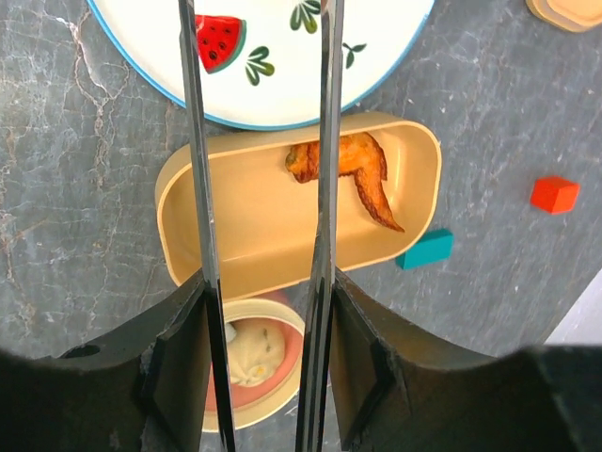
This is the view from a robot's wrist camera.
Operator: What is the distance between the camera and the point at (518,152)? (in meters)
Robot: Around 0.369m.
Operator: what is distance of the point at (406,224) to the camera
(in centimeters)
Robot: The camera is 31.1cm from the point at (406,224).
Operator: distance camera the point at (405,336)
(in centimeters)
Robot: Depth: 8.4cm.
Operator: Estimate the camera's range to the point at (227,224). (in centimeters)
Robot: It's about 28.3cm away.
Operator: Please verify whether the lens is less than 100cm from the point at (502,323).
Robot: Yep
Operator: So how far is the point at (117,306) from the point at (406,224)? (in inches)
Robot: Just about 8.7in.
